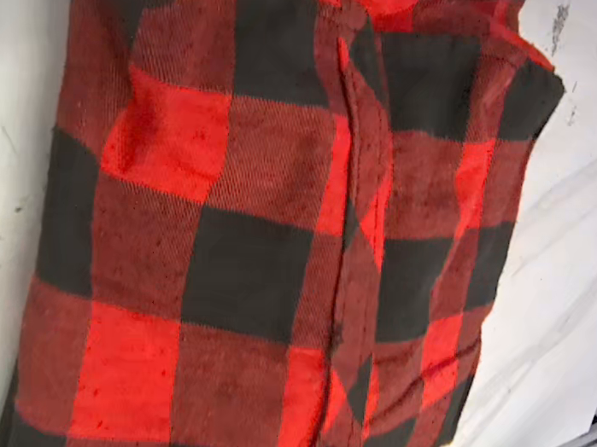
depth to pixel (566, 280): 51.5 centimetres
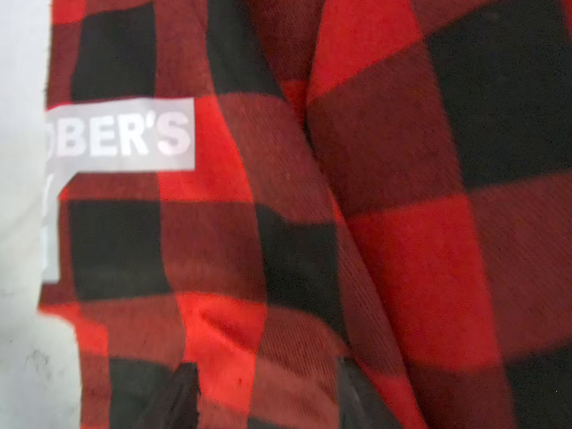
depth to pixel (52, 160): 11.8 centimetres
